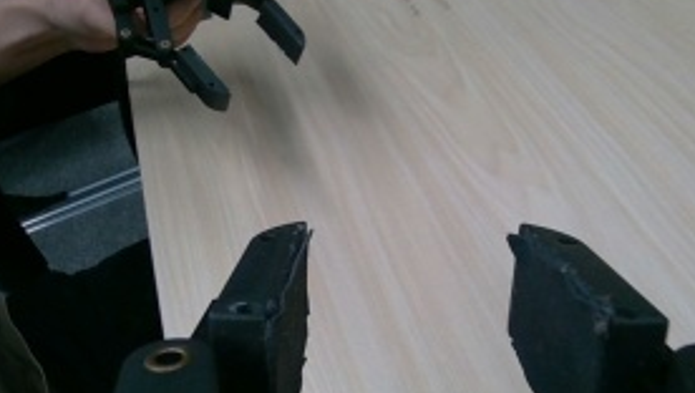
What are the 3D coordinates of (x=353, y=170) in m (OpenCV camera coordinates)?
(0.005, -0.018, 0.390)

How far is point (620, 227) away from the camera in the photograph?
0.317 meters

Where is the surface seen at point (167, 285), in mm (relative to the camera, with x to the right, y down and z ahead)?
(-119, 60, 362)

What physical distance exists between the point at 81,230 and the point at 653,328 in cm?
139.9

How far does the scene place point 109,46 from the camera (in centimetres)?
41.2

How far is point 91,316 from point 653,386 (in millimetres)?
478

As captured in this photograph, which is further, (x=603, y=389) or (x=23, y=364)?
(x=23, y=364)

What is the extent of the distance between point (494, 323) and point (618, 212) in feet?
0.339

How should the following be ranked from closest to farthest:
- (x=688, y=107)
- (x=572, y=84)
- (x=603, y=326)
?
(x=603, y=326) < (x=688, y=107) < (x=572, y=84)

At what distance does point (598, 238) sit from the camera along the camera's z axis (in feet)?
1.037

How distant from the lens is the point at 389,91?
0.431 m

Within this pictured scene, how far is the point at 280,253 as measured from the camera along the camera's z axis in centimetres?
8.7

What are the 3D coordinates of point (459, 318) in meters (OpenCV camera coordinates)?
(0.063, 0.069, 0.305)

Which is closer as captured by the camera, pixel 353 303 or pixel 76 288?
pixel 353 303

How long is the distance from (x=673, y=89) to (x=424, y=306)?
231 millimetres

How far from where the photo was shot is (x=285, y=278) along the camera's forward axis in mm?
79

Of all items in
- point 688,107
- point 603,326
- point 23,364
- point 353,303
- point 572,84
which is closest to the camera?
point 603,326

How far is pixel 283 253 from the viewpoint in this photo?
0.087m

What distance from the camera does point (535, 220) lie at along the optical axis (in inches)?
13.08

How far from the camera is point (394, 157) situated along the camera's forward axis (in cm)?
38.9

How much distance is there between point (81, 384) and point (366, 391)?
10.34 inches

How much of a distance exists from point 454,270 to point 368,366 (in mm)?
76

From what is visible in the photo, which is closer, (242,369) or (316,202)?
(242,369)
